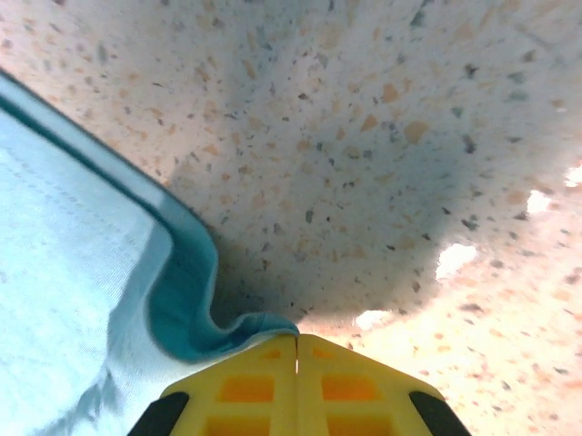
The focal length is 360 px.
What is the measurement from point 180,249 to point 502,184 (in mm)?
79

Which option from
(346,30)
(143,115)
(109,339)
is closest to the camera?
(346,30)

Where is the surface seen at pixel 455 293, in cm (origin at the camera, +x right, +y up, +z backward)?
(3.8, -1.7, -8.2)

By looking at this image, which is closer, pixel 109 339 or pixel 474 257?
pixel 474 257

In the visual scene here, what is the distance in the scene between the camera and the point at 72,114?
0.089 m

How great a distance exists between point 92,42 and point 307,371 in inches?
3.30

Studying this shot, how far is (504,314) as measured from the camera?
81 mm

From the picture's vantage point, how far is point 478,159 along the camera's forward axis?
66mm

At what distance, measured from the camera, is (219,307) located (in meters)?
0.109

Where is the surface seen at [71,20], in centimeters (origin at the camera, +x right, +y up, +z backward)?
(-4.8, 4.4, -7.6)

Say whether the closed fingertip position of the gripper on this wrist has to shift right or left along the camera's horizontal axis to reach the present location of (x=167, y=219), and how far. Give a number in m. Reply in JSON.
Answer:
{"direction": "left", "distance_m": 0.035}

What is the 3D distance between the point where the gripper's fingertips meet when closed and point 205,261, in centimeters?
3.5

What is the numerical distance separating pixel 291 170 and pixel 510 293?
0.056 meters

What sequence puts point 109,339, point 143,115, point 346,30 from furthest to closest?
point 109,339, point 143,115, point 346,30

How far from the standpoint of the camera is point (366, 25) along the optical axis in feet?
0.200

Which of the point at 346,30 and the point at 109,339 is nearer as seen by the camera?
the point at 346,30

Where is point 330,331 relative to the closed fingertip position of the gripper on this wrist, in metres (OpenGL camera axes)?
(0.009, 0.004, -0.007)

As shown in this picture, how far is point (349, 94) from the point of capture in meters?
0.067

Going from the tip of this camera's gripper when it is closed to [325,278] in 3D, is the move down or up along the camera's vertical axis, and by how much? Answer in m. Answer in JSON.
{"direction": "up", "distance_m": 0.020}

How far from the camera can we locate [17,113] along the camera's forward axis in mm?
92

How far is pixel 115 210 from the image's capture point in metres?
0.097

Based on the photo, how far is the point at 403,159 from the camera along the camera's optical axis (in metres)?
0.070

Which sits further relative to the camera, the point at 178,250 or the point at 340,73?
the point at 178,250

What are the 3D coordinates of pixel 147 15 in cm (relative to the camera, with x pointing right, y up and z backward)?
(-2.9, 4.1, -7.1)

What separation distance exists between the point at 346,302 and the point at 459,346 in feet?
0.100

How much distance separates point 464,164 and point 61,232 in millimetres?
111

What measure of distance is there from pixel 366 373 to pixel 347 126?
0.049 m
